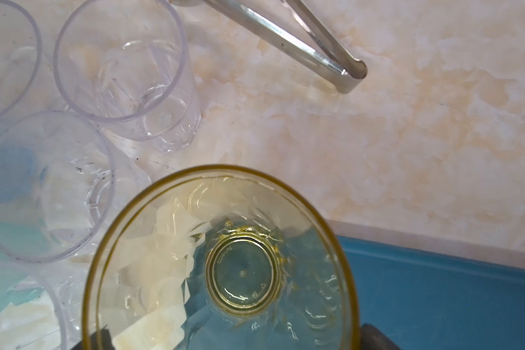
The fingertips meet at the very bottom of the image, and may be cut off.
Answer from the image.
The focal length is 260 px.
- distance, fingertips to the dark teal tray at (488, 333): 8.6 inches.
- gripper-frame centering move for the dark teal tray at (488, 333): Right by 7.5 inches; down by 3.3 inches.
